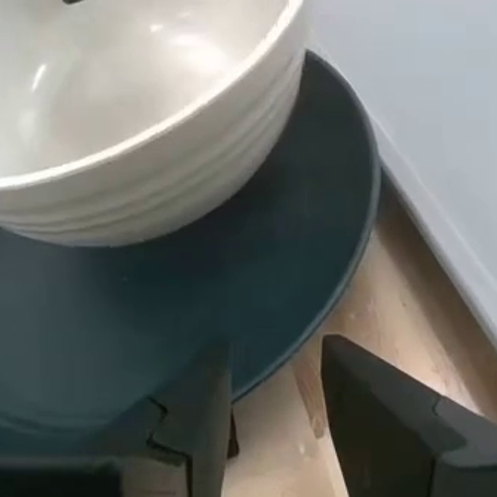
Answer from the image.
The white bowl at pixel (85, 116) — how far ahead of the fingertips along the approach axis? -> Around 114 millimetres.
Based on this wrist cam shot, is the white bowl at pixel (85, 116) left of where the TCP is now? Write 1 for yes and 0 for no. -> 1
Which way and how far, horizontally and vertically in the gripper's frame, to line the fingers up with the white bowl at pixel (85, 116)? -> Left: 70 millimetres; up: 45 millimetres.
